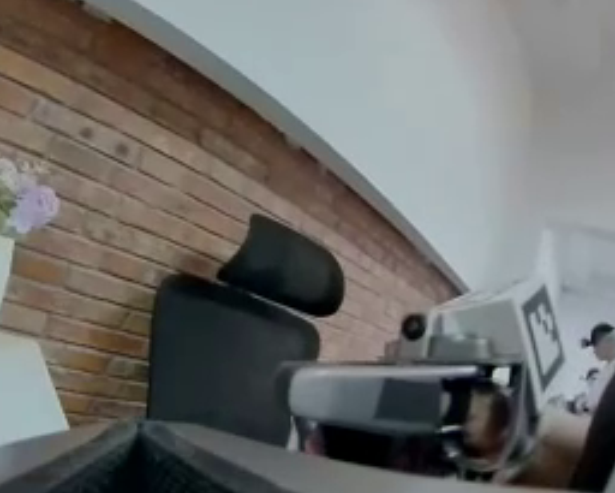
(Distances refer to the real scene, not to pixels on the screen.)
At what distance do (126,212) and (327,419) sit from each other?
69.2 centimetres

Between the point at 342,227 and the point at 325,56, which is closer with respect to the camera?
the point at 325,56

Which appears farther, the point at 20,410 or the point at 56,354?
the point at 56,354

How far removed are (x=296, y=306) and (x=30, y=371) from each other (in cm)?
63.2

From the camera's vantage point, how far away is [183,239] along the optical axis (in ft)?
2.75

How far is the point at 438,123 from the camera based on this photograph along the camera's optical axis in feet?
4.84

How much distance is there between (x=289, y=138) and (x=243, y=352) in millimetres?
602

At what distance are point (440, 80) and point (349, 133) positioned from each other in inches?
27.25

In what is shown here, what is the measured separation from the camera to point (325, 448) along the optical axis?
0.630 feet

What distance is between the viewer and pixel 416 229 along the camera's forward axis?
4.761 ft

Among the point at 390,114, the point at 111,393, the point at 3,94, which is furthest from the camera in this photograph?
the point at 390,114

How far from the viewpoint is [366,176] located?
3.678 ft

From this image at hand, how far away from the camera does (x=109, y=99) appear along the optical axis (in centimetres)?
63.6

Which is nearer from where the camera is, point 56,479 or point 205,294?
point 56,479

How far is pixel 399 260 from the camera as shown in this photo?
67.08 inches

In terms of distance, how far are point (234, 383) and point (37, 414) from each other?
0.51 m

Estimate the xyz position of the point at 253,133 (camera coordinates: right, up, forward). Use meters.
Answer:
(-0.129, 0.298, 0.950)

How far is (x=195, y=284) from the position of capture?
773 mm

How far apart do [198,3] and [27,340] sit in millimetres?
776

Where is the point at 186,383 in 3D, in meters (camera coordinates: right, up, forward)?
(-0.247, -0.307, 0.747)

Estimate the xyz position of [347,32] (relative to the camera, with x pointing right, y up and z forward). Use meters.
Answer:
(0.144, 0.574, 0.976)

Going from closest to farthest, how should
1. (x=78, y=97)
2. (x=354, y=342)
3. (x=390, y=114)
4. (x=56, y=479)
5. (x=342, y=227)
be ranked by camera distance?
(x=56, y=479) → (x=78, y=97) → (x=390, y=114) → (x=342, y=227) → (x=354, y=342)

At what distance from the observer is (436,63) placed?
4.658ft
